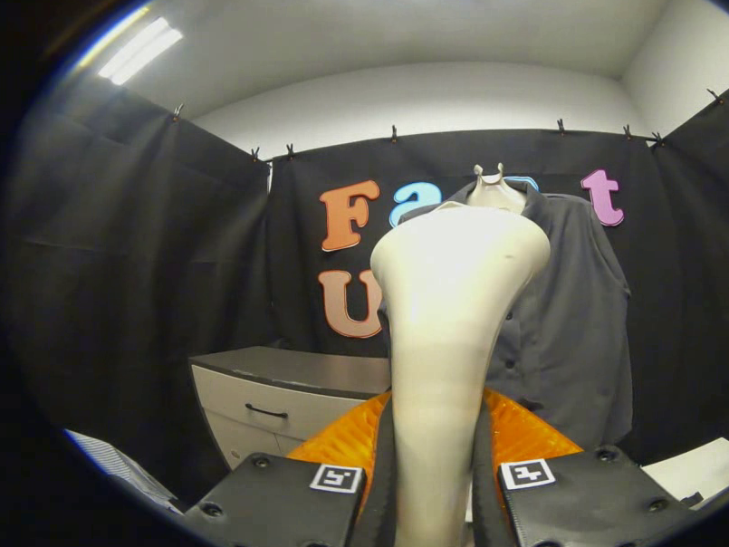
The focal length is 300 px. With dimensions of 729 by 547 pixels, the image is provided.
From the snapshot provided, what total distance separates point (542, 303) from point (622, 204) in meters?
0.961

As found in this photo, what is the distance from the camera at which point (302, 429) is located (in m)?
0.568

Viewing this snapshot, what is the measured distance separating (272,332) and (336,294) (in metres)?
0.404

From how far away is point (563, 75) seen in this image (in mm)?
1511

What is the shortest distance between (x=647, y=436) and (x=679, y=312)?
0.667m

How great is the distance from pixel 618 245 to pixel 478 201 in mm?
829

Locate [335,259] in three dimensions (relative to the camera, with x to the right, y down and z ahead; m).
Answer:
(-0.131, -0.070, 1.318)

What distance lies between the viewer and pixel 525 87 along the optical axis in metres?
1.591

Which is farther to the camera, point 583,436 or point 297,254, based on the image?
point 297,254

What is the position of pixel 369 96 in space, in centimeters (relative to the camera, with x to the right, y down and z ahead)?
(-4.8, -154.0, 189.8)

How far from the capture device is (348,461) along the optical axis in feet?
0.266

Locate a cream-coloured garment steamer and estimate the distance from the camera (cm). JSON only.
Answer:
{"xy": [449, 292], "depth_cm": 11.9}

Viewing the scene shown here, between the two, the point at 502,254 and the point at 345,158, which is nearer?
the point at 502,254

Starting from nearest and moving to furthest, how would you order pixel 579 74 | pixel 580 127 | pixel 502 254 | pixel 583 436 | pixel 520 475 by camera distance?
pixel 520 475 → pixel 502 254 → pixel 583 436 → pixel 580 127 → pixel 579 74

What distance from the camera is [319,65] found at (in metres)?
1.944

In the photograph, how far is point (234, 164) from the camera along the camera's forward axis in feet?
4.129

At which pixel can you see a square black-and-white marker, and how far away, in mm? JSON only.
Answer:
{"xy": [336, 478], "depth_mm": 66}

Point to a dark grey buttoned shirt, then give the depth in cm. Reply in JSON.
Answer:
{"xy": [571, 311], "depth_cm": 41.7}

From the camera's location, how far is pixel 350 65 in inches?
76.98

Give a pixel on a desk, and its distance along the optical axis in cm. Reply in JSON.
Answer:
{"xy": [282, 387], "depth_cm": 58.7}

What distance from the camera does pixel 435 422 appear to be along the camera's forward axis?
96 mm
